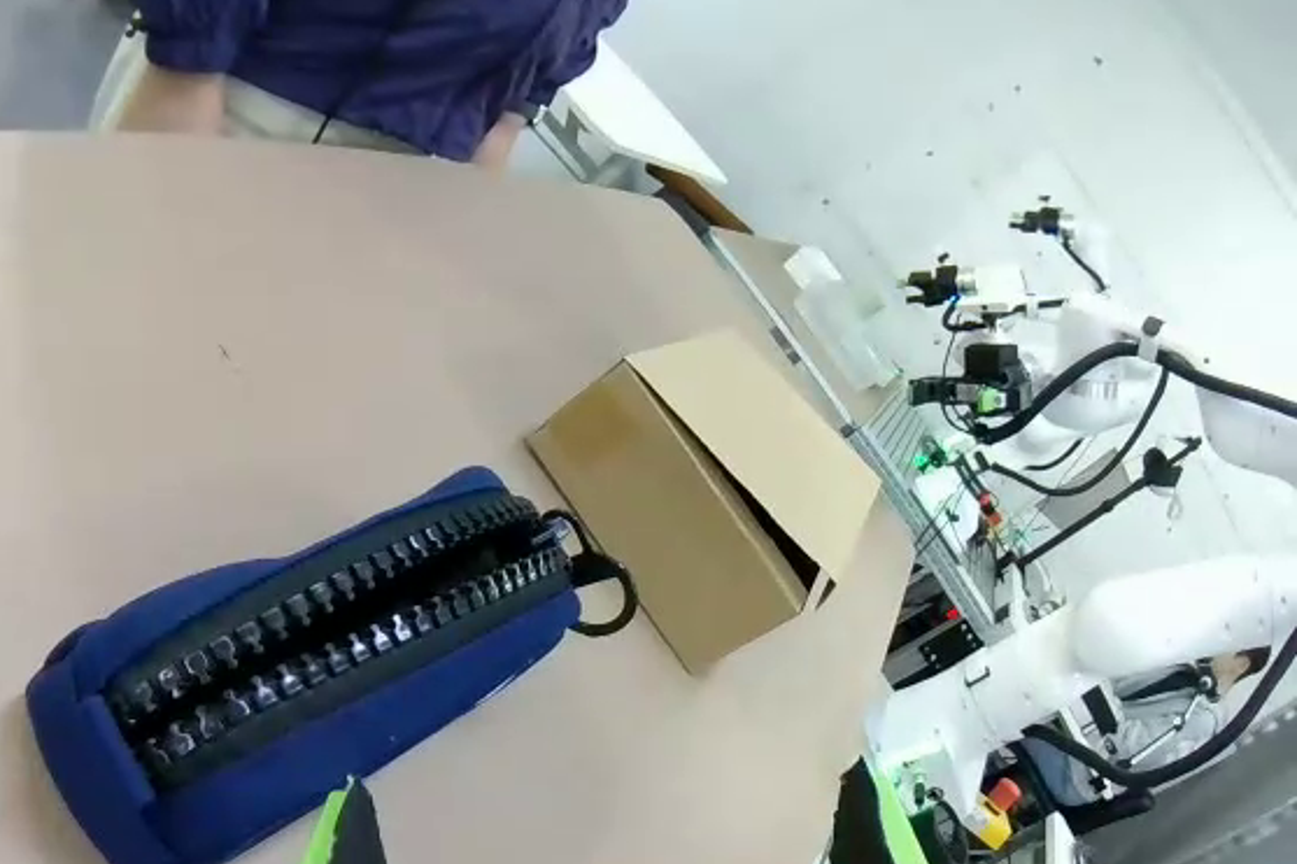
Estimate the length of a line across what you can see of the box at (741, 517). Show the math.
Physical size ≈ 18.1 cm
Opposite edges: (627, 357), (808, 611)
Size in pixels = √((808 - 627)² + (611 - 357)²) = 312 px
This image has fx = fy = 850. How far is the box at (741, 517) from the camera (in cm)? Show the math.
Distance from the camera = focal length · physical size / size in pixels = 850 · 18.1 / 312 = 49.3 cm
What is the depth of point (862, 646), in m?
0.750
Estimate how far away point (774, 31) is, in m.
2.895
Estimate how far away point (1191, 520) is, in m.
2.735
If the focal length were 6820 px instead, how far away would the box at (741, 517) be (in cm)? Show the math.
Distance from the camera = focal length · physical size / size in pixels = 6820 · 18.1 / 312 = 395.6 cm
